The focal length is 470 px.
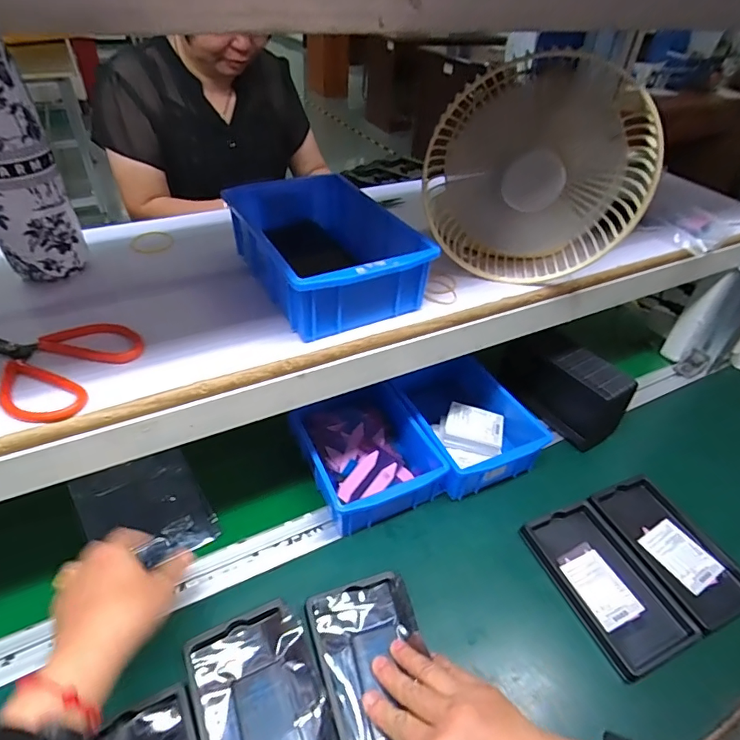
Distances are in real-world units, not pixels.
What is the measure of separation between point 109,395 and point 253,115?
2.658ft

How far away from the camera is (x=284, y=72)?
97.4 centimetres

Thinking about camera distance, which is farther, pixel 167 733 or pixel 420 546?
pixel 420 546

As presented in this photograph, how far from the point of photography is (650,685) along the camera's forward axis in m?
0.417

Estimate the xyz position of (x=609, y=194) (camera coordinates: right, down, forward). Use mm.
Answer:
(225, -165, 445)

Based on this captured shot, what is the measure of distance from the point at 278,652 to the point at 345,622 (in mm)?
64

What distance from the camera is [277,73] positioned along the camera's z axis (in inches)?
37.80

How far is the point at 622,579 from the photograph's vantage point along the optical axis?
0.494 m

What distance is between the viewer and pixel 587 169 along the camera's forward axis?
45.4 cm

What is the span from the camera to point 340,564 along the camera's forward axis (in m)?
0.496

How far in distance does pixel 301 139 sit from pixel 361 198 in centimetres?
69.6

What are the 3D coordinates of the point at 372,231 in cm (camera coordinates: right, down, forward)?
(0.3, -13.8, 47.4)

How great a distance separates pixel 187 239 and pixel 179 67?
1.852 feet

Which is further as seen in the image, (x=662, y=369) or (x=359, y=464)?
(x=662, y=369)

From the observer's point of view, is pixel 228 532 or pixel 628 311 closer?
pixel 228 532

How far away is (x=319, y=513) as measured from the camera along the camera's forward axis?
532 millimetres

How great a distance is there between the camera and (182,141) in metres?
0.896

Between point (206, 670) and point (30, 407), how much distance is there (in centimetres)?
26.0

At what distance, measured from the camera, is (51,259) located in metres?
0.427

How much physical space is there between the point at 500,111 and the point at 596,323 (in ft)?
2.015

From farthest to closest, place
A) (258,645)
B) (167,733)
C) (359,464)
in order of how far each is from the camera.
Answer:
(359,464)
(258,645)
(167,733)

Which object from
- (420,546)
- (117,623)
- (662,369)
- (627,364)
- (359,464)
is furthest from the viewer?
(627,364)

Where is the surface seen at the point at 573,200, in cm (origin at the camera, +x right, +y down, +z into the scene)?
(20.4, -17.0, 47.6)
